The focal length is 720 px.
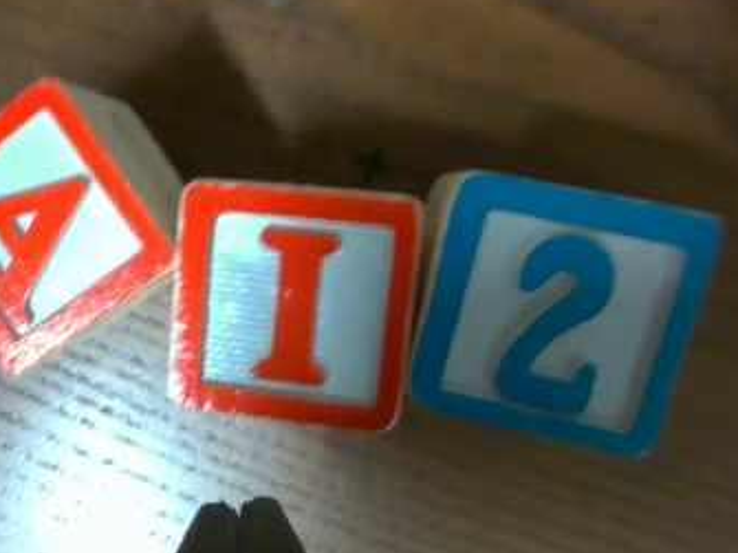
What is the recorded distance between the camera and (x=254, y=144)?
4.61 inches

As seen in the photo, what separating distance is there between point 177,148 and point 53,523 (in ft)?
0.241

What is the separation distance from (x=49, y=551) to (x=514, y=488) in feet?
0.279

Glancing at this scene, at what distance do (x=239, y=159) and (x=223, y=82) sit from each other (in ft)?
0.042

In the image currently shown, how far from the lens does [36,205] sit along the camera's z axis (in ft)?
0.288

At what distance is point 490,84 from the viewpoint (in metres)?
0.117

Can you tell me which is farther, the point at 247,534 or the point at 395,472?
the point at 395,472

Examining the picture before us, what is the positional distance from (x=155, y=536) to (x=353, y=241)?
2.89 inches

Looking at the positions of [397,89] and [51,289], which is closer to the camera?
[51,289]

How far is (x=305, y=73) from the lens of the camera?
116mm

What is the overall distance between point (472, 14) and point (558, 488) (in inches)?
3.04

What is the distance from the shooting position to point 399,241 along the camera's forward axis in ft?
0.292

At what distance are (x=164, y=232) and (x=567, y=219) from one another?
49mm

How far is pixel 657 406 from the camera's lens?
9.2 centimetres

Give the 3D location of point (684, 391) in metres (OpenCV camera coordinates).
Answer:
(0.048, 0.018, 0.123)

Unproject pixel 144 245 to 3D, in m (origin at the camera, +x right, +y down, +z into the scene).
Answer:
(-0.029, -0.004, 0.088)

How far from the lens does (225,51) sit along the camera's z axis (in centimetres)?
11.5

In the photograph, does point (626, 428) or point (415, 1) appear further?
point (415, 1)

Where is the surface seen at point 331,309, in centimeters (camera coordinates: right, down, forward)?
(-0.5, 0.4, 8.9)

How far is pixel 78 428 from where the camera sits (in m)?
0.122

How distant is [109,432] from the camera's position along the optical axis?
0.123 metres
